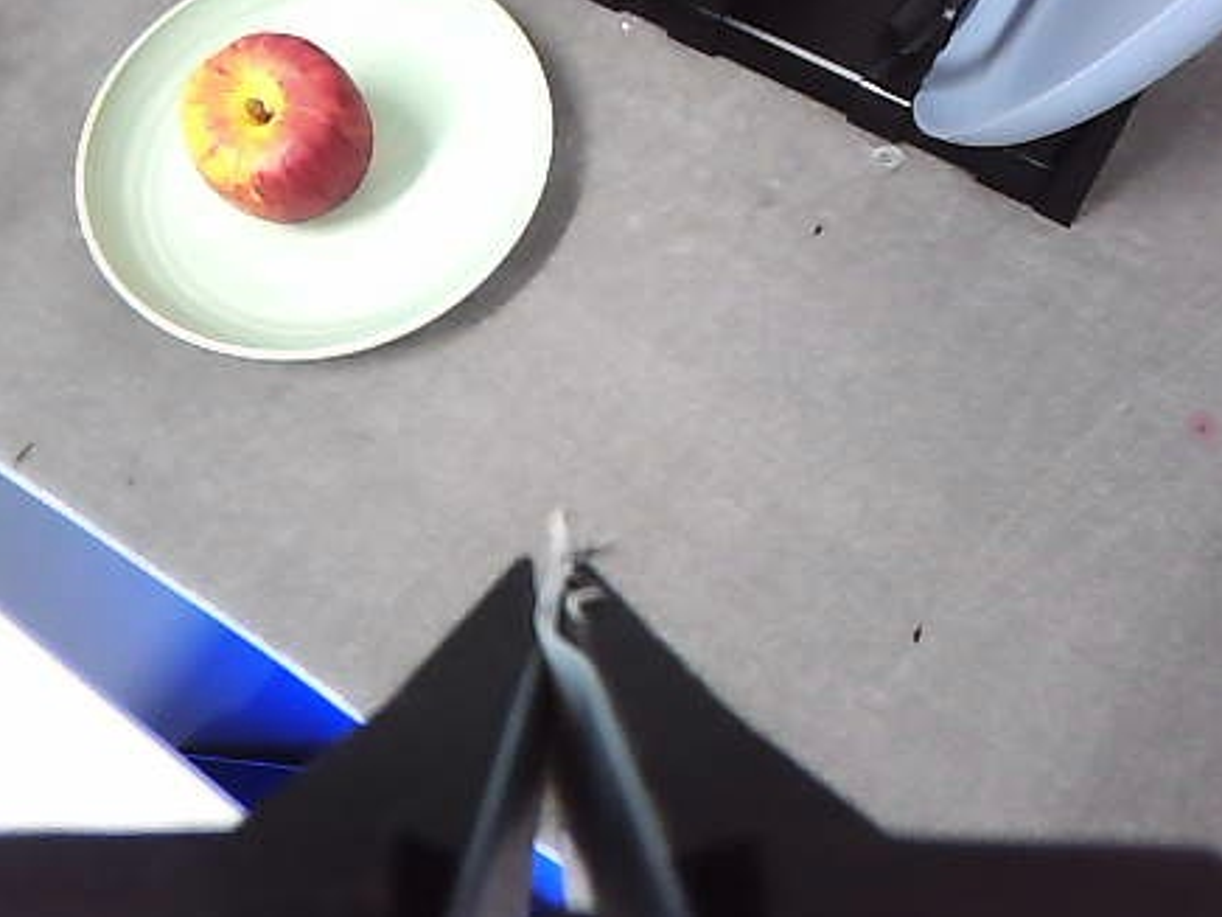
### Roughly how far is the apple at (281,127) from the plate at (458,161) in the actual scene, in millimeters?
88

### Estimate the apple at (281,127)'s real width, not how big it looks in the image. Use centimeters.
8

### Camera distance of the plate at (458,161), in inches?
21

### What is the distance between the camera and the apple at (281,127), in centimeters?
48

